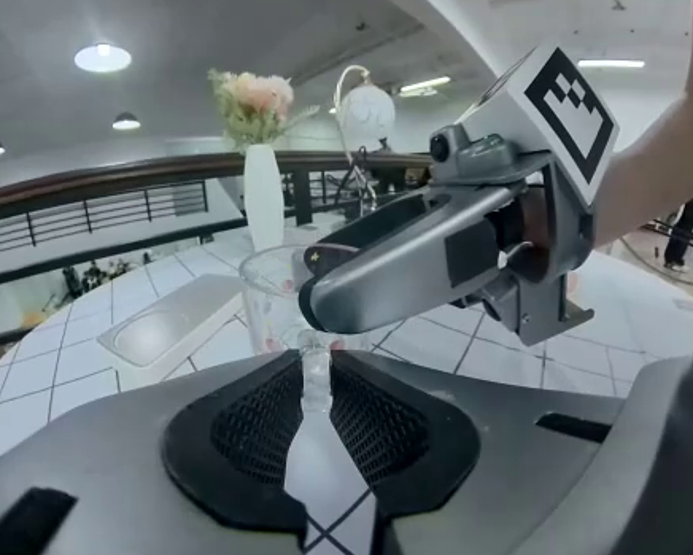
The range from the camera to the point at (212,210) is 4.26 m.
Checking the point at (236,210) against the point at (474,150), the farther from the camera turns out to be the point at (236,210).
The distance from the camera to the point at (415,131) is 5.10 m.
The point at (96,148) has a depth from the camera of 2.51 m.
Measured from the camera, the point at (377,444) is 0.08 m away.
The Euclidean distance from the point at (92,218) to the point at (474,150) measures 5.82 m.
In this image, the depth of the point at (92,218) is roughly 3.07 m.
The estimated distance from the point at (96,148) to the point at (377,444) is 5.51 m.
